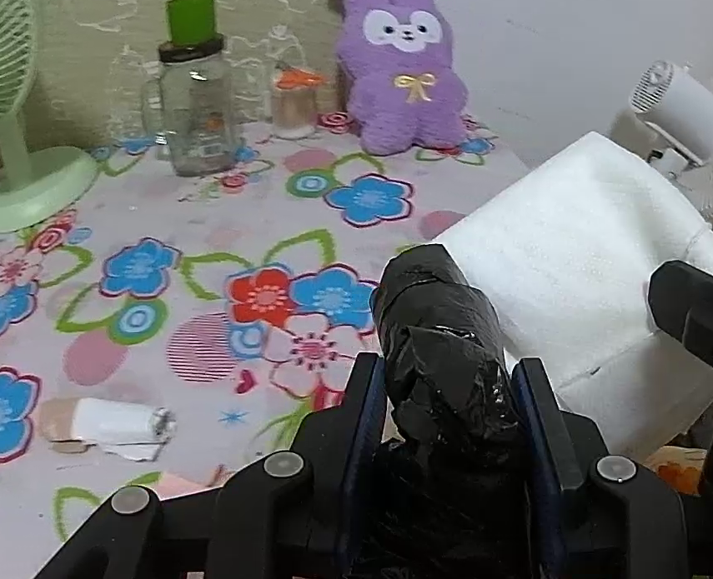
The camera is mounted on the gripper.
Judging by depth only, is the spot at x=633, y=17 nearer to the viewer than the spot at x=544, y=266?
Answer:
Nope.
Judging by depth only, is the spot at x=270, y=317 nearer to the viewer than the spot at x=59, y=161?
Answer:
Yep.
Judging by depth only, is the spot at x=660, y=332 nearer to the viewer than the spot at x=173, y=283?
Answer:
Yep.
What distance is the spot at x=312, y=518 from the camera at? Use inches.
Answer:
By my estimate, the spot at x=312, y=518 is 2.9 in from the camera.
What distance separates the spot at x=633, y=17 from the spot at x=173, y=283? Use inches.
Answer:
The distance from the spot at x=633, y=17 to the spot at x=173, y=283 is 29.4 in.
